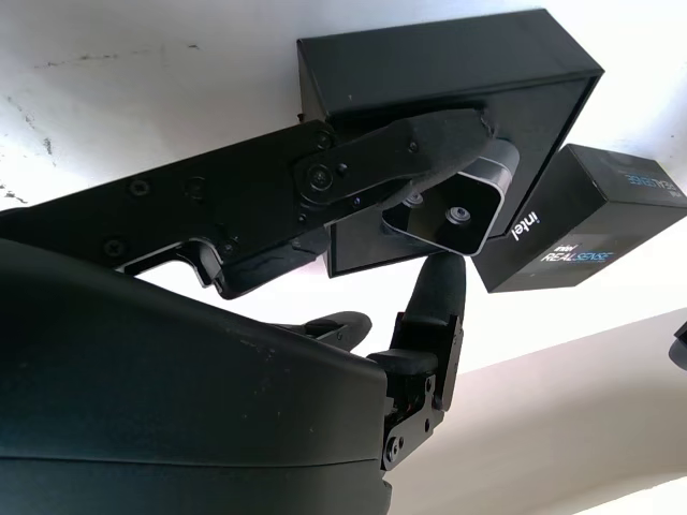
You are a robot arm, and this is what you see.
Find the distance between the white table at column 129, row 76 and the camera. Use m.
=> approximately 0.124 m
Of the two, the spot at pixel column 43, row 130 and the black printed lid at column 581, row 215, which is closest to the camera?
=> the spot at pixel column 43, row 130
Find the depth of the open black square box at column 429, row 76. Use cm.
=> approximately 11.9 cm
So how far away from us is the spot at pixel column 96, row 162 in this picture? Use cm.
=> approximately 14.5 cm
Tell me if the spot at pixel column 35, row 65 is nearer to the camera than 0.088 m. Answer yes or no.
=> no
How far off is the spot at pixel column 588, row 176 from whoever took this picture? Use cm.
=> approximately 20.6 cm
